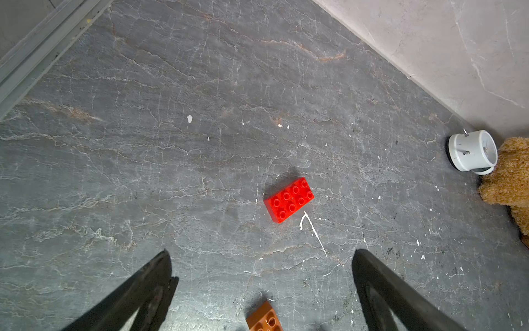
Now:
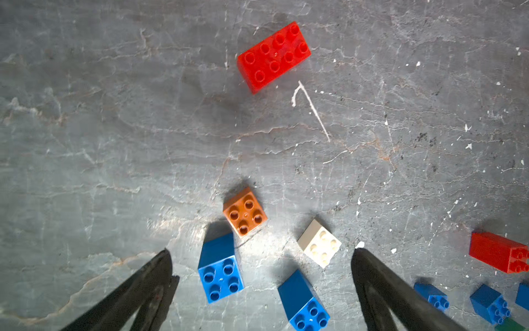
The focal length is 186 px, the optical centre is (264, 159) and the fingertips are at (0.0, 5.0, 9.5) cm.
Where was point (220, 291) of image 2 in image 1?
out of view
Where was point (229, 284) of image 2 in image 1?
out of view
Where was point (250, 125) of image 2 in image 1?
[270, 245]
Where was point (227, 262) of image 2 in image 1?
out of view
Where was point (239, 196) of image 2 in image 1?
[262, 312]
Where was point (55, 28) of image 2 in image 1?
[145, 177]
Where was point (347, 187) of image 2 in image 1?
[342, 297]
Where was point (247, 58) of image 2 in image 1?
[275, 203]
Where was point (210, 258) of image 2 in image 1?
out of view
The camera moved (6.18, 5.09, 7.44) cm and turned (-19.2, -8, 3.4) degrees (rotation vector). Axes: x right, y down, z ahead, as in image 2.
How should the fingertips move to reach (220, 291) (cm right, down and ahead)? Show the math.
Same point in image 1: out of view, so can't triangulate
Estimated depth ≈ 15.5 cm
Right of the camera ≈ -3.7 cm
Down from the camera ≈ 10.3 cm
Offset = (right, down, depth) - fingertips = (-3.7, 10.3, 15.5) - (0.0, 5.0, 9.5) = (-3.7, 5.3, 6.0) cm
If I closed now, would that point be between the fingertips? no
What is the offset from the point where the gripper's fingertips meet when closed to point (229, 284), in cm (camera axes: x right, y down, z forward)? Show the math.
Same point in image 1: out of view, so can't triangulate
Estimated depth ≈ 15.4 cm
Right of the camera ≈ -2.9 cm
Down from the camera ≈ 9.7 cm
Offset = (right, down, depth) - fingertips = (-2.9, 9.7, 15.4) - (0.0, 5.0, 9.5) = (-2.9, 4.7, 5.9) cm
If I closed now, would that point be between the fingertips? no
